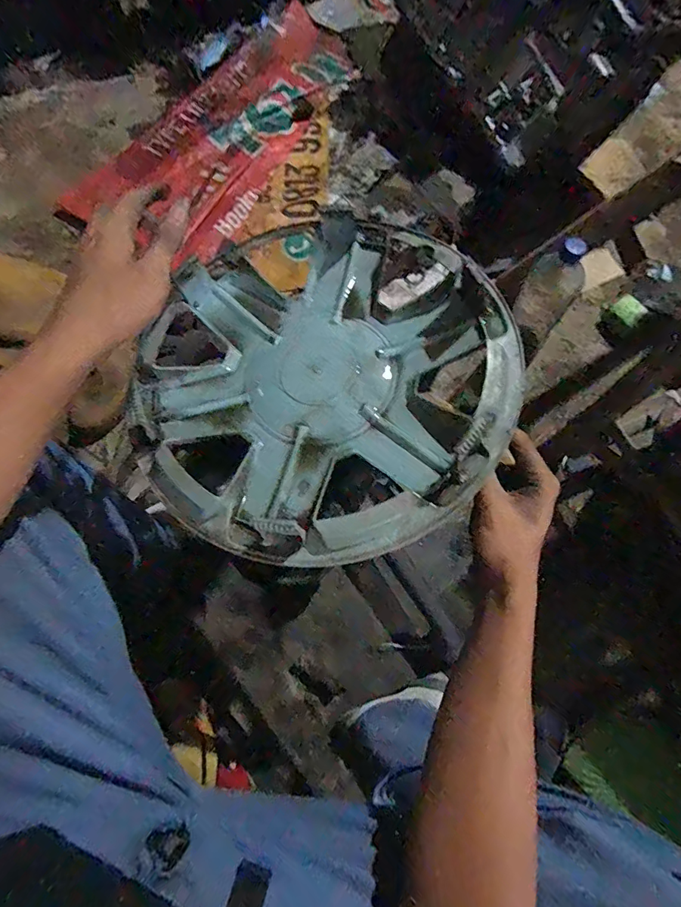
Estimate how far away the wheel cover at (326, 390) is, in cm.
41.5
